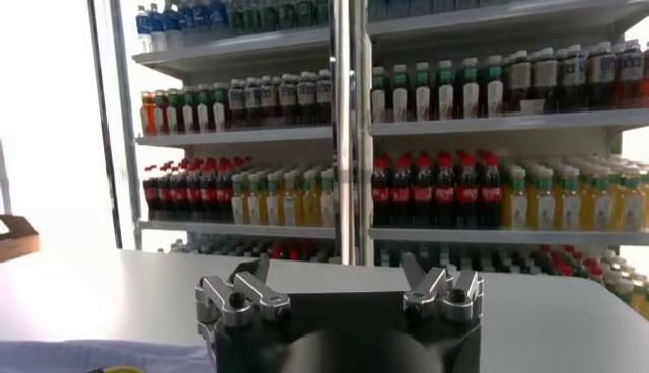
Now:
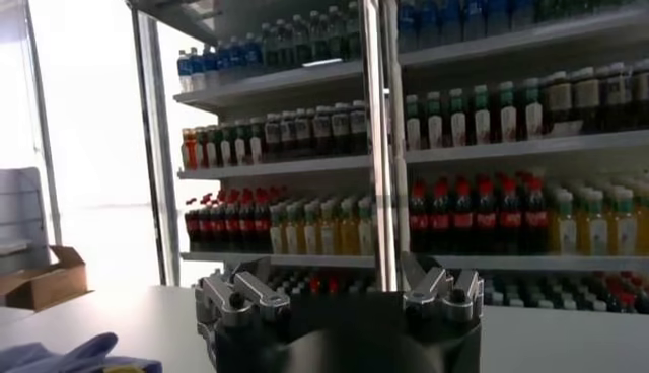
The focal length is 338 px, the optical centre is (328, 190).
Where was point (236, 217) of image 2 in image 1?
[197, 186]
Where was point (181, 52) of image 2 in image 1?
[139, 8]
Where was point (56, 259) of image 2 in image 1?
[6, 229]
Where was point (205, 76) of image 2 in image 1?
[166, 36]
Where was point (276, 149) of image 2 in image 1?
[240, 116]
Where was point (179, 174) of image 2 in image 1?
[138, 140]
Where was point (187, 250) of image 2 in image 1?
[145, 219]
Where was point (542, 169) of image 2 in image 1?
[499, 146]
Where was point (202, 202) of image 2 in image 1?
[162, 169]
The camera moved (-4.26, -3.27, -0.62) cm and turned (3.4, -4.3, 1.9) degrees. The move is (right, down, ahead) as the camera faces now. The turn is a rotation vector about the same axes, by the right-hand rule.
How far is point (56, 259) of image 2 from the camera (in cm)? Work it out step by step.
Same point in image 1: (6, 229)
Lens distortion: small
Without the rotation = (6, 229) rotated by (-3.4, 4.3, -1.9) degrees = (50, 256)
Disparity in x = 50 − 56 = -6 px, too small to triangulate
Depth ≈ 277.6 cm
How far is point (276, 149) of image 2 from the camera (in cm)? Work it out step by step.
Same point in image 1: (240, 116)
Lens distortion: small
Without the rotation = (240, 116) rotated by (-3.4, 4.3, -1.9) degrees = (265, 140)
Disparity in x = 265 − 276 = -11 px
Pixels from centre = 265 − 328 = -63 px
Depth = (focal length × move right − pixels from centre × move ahead) ÷ disparity = (338 × (-4.26) − (-63) × (-0.62)) ÷ (-11) = (-1439.88 − 39.06) ÷ (-11) = -1478.94 ÷ (-11) = 134.4 cm
